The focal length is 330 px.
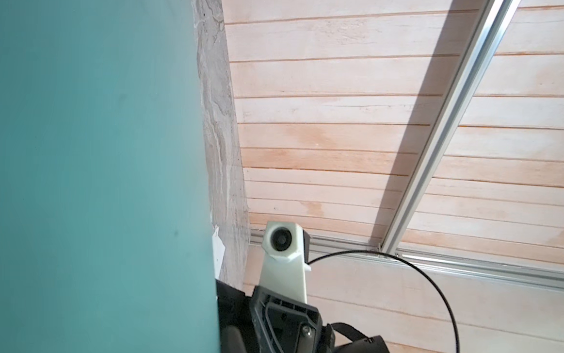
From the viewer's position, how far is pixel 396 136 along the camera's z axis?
71.3 cm

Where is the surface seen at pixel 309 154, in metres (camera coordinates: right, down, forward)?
(0.054, -0.047, 0.761)

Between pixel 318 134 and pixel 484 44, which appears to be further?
pixel 318 134

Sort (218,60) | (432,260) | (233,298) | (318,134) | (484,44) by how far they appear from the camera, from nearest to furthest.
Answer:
(233,298)
(218,60)
(484,44)
(318,134)
(432,260)

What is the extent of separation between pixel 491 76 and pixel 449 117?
0.079 meters

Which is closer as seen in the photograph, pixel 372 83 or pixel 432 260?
pixel 372 83

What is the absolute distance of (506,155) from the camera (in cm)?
71.3

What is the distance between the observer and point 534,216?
2.749 ft

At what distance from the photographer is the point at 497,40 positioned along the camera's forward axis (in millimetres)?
498

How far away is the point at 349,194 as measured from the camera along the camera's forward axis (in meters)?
0.861

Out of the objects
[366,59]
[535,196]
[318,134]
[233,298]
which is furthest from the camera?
[535,196]

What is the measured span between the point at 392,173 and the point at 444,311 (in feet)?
1.269

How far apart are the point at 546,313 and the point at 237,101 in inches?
35.24

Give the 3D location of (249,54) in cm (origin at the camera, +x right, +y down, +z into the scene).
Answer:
(-6.1, -20.4, 57.5)

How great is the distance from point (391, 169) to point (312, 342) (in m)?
0.582

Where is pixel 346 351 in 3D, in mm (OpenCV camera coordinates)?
(52, 144, 311)

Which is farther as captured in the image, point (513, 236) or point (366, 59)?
point (513, 236)

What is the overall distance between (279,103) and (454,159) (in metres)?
0.367

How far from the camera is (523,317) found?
941 mm

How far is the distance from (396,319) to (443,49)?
0.630m

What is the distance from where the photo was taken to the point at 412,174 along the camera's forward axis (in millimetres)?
794

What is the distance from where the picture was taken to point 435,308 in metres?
0.941

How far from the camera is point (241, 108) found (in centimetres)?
66.4
